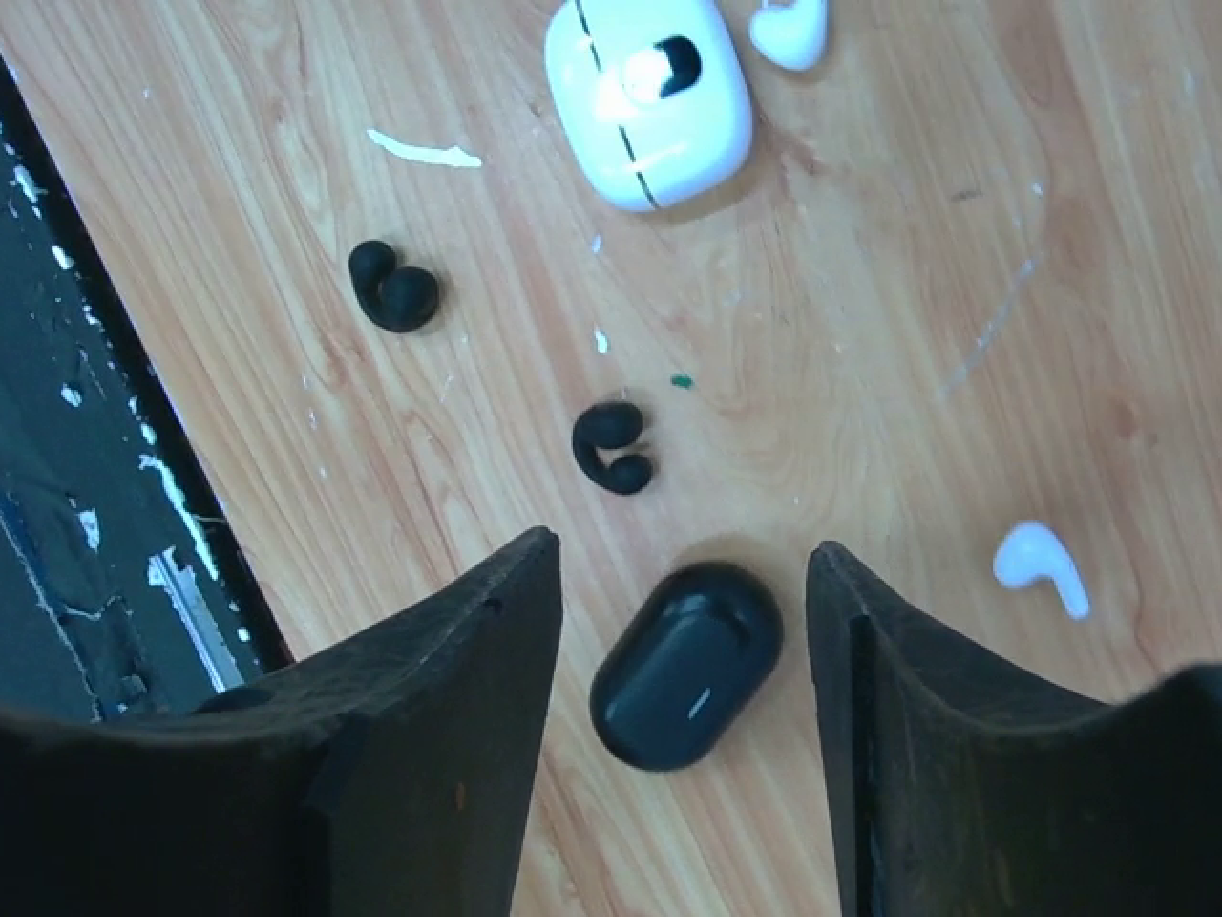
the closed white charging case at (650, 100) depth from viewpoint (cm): 19
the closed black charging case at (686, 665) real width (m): 0.04
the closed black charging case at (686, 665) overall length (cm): 6
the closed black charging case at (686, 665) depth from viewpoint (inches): 9
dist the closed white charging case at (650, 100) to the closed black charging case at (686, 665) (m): 0.14
